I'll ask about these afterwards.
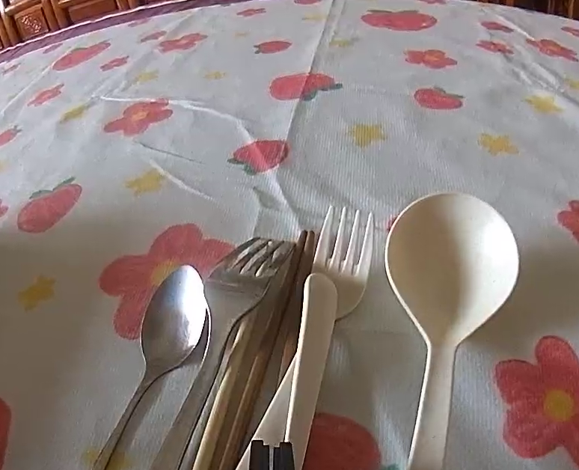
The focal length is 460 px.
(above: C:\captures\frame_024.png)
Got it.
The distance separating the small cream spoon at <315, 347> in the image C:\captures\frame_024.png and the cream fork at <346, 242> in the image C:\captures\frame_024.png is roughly 5.9 cm.
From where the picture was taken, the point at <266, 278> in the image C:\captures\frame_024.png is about 18.7 cm away.
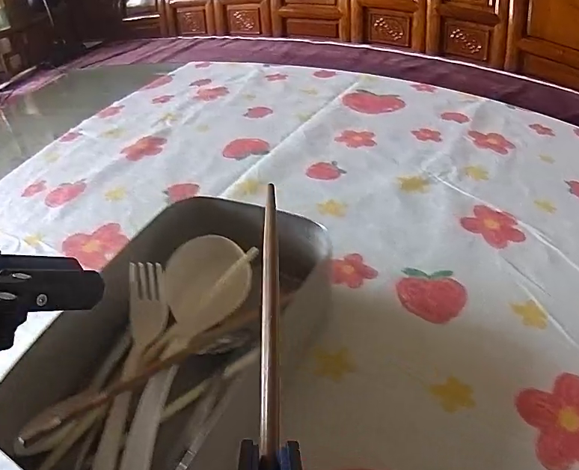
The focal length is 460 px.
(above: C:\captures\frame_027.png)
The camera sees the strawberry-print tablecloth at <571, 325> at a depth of 27.3 cm.
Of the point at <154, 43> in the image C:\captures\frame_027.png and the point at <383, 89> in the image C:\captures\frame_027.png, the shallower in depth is the point at <383, 89> in the image C:\captures\frame_027.png.
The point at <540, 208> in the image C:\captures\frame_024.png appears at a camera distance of 21.8 cm.
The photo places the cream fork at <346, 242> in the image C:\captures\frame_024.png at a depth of 20.6 cm.
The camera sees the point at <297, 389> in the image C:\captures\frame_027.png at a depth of 25.0 cm.
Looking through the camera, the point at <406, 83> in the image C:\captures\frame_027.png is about 63.5 cm away.
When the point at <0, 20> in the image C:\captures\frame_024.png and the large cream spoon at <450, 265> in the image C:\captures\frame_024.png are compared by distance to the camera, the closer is the large cream spoon at <450, 265> in the image C:\captures\frame_024.png.
